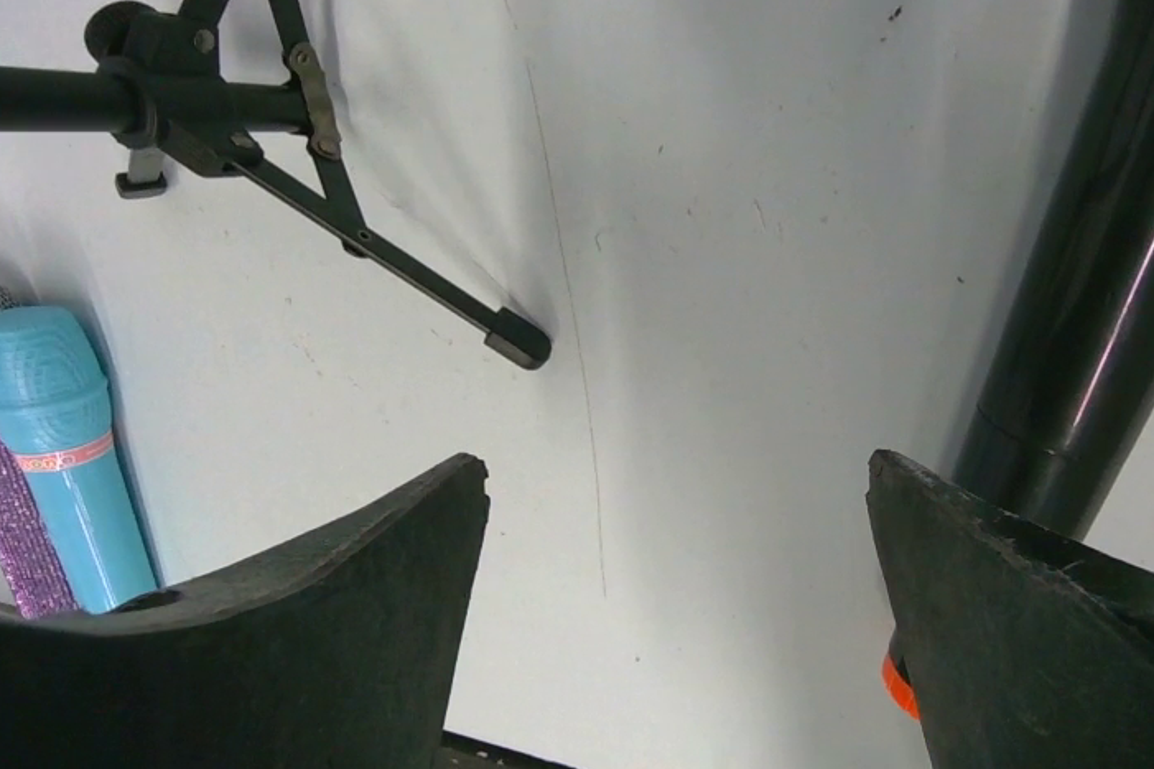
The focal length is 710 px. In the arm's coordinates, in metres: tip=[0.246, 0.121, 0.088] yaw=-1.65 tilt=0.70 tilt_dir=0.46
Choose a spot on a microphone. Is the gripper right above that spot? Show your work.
Microphone: pixel (40, 379)
Going straight down, the gripper lands at: (775, 372)
Offset right in the picture ≈ -0.326 m
Offset up in the picture ≈ -0.031 m
Picture right, in the arm's axes = (cos(yaw), sin(yaw)) = (cos(-1.65), sin(-1.65)) = (-0.079, -0.997)
Picture up, in the arm's axes = (-sin(yaw), cos(yaw)) = (0.997, -0.079)
Move = offset right · picture right + offset up · picture up = -0.326 · (-0.079, -0.997) + (-0.031) · (0.997, -0.079) = (-0.005, 0.327) m
Goal = tip + move = (0.246, 0.121) + (-0.005, 0.327) = (0.241, 0.448) m
Distance to move = √((-0.005)² + 0.327²) = 0.327 m
Lined up (within 0.02 m)? 0.327 ≥ 0.02, so no
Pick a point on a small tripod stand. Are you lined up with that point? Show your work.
Small tripod stand: pixel (157, 96)
Going straight down, the gripper lands at: (775, 372)
Offset right in the picture ≈ -0.146 m
Offset up in the picture ≈ 0.078 m
Picture right, in the arm's axes = (cos(yaw), sin(yaw)) = (cos(-1.65), sin(-1.65)) = (-0.079, -0.997)
Picture up, in the arm's axes = (-sin(yaw), cos(yaw)) = (0.997, -0.079)
Move = offset right · picture right + offset up · picture up = -0.146 · (-0.079, -0.997) + 0.078 · (0.997, -0.079) = (0.089, 0.139) m
Goal = tip + move = (0.246, 0.121) + (0.089, 0.139) = (0.335, 0.260) m
Distance to move = √(0.089² + 0.139²) = 0.165 m
Lined up (within 0.02 m)? 0.165 ≥ 0.02, so no
